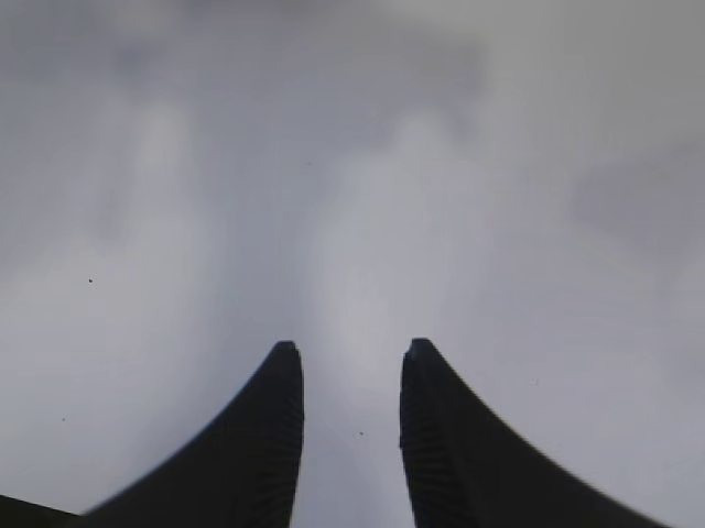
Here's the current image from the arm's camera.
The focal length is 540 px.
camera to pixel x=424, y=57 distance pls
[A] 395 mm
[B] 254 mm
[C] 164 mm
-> [B]
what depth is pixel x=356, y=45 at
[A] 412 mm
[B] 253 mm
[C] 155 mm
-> [B]
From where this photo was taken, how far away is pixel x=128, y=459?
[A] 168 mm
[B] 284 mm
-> [B]
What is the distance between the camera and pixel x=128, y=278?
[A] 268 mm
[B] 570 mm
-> [A]
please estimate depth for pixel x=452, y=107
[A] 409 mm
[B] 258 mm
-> [B]
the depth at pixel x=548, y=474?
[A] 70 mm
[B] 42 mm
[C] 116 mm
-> [A]
